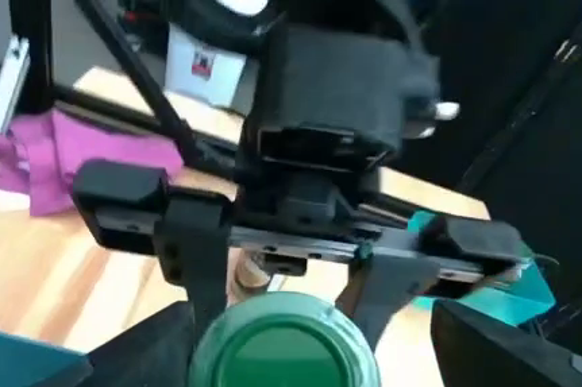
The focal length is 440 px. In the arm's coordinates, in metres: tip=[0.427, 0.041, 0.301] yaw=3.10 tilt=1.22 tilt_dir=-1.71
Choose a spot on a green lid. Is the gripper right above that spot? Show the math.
Green lid: at (284, 384)
Going straight down, the gripper lands at: (312, 319)
Error right in the image ≈ -0.005 m
Error up in the image ≈ -0.014 m
Image right, in the arm's axes = (cos(yaw), sin(yaw)) = (cos(3.10), sin(3.10)) = (-0.999, 0.042)
Image up, in the arm's axes = (-sin(yaw), cos(yaw)) = (-0.042, -0.999)
Move = error right · image right + error up · image up = -0.005 · (-0.999, 0.042) + (-0.014) · (-0.042, -0.999) = (0.006, 0.014) m
Target = tip + move = (0.427, 0.041) + (0.006, 0.014) = (0.433, 0.055) m
Distance to move = √(0.006² + 0.014²) = 0.015 m
Lined up (within 0.02 m)? 0.015 < 0.02, so yes
